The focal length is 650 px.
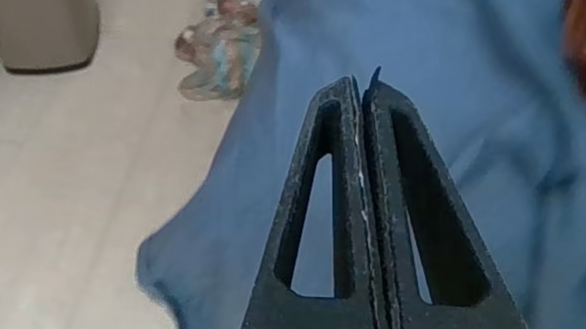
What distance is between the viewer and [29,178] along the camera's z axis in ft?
3.70

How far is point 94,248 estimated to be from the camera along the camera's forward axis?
104.6cm

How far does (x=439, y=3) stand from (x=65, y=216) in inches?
33.49

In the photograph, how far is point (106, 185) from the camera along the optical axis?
1116 mm

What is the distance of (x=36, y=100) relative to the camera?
1.24 metres

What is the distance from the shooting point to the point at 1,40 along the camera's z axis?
120.4 centimetres

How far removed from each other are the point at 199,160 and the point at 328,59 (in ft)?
2.65

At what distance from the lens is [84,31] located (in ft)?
4.10

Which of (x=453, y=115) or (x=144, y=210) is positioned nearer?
(x=453, y=115)

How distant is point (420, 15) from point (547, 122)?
100 mm

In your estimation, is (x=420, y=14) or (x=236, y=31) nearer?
(x=420, y=14)

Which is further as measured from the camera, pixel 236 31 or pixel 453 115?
pixel 236 31

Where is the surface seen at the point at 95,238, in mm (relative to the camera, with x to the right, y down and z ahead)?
(-318, 118, 1056)

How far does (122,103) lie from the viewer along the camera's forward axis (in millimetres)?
1228

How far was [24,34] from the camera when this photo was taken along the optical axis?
1207 mm

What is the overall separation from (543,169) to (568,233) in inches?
1.37

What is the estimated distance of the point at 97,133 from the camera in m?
1.19

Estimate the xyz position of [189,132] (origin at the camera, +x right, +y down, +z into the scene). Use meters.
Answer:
(-0.189, -0.062, 1.183)

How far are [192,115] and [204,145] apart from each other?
75mm

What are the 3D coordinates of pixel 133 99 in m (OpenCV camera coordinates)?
(-0.304, -0.127, 1.234)

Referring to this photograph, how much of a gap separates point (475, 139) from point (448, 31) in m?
0.08
